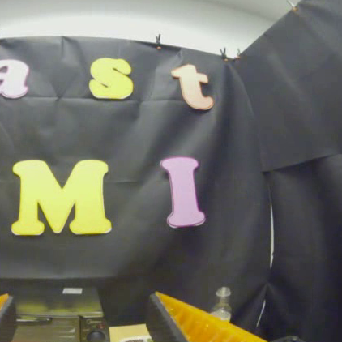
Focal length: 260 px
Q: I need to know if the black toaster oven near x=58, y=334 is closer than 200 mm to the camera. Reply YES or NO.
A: NO.
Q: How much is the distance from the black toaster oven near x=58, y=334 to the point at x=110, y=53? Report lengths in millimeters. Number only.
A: 1239
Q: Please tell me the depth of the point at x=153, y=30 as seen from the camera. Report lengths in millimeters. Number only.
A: 1239
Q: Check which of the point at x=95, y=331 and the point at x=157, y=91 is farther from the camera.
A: point at x=157, y=91
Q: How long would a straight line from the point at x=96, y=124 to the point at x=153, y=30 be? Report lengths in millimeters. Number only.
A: 766
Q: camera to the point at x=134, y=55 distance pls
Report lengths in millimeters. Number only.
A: 1141
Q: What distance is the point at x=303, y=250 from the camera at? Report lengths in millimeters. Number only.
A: 933
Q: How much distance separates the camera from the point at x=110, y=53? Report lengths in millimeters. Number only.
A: 1092
